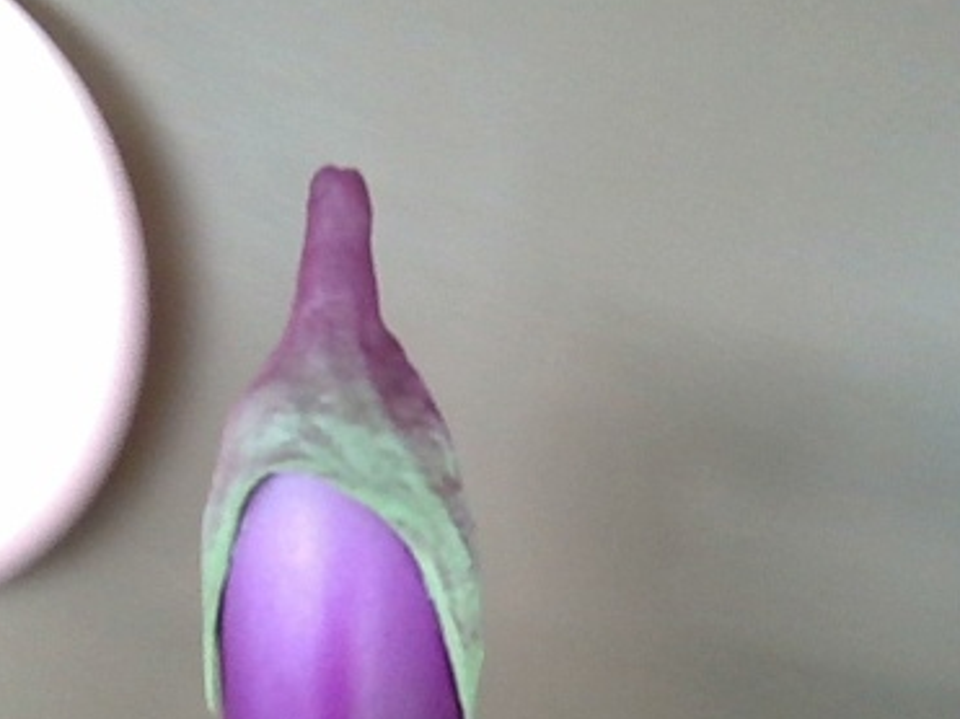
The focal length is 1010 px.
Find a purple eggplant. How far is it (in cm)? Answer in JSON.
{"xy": [337, 531], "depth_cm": 10.8}
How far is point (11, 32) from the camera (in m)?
0.27
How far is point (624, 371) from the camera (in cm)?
28.4
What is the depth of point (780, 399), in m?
0.28
